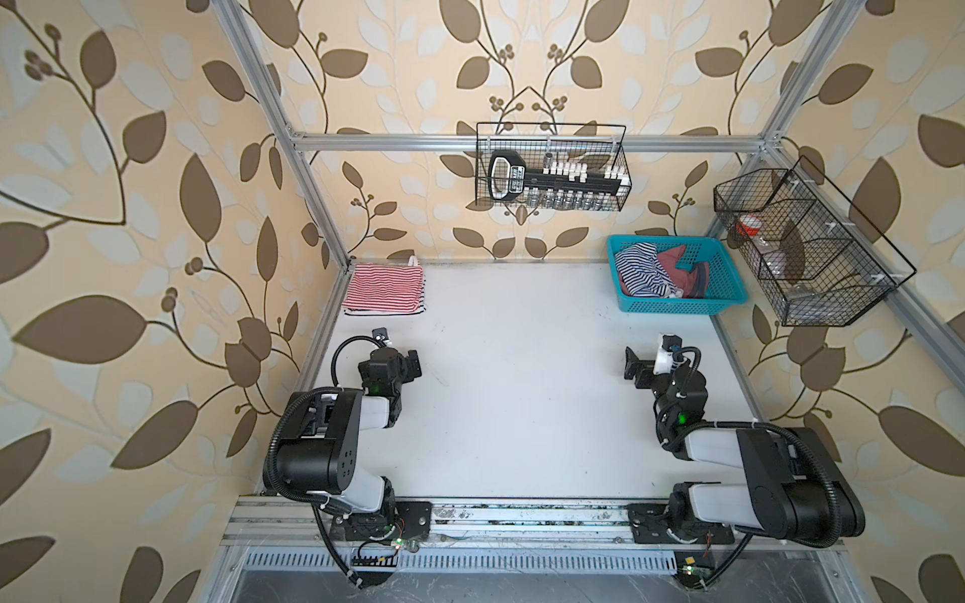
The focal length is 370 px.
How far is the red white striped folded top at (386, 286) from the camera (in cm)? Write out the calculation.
Edge pixels: (347, 289), (425, 283)
Physical size ~ 23.3 cm
Size in the image = sqrt((425 - 347)**2 + (289 - 283)**2) = 78 px
Depth = focal length * physical size / size in the image = 370 * 23.3 / 78 = 110.5 cm
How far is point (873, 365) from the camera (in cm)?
68.4
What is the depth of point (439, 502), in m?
0.79
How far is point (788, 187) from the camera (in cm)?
83.7
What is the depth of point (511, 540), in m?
0.74
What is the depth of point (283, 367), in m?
0.95
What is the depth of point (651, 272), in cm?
110.1
